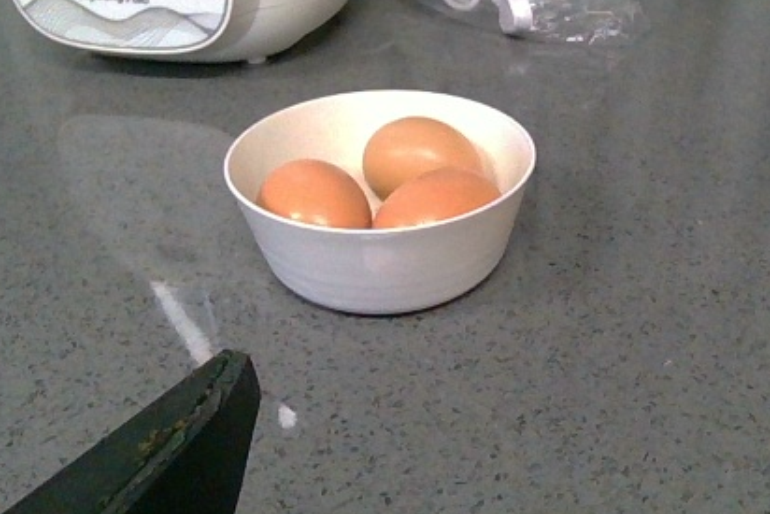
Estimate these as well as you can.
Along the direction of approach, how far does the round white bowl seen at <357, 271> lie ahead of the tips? 13 cm ahead.
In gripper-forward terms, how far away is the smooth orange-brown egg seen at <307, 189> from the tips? 16 cm forward.
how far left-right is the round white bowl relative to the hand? 5 cm left, more or less.
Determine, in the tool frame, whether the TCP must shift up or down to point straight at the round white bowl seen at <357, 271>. Move down.
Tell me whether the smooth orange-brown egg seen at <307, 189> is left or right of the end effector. Should be left.
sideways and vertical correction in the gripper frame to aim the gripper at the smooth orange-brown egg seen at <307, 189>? Go 7 cm left and 6 cm down.
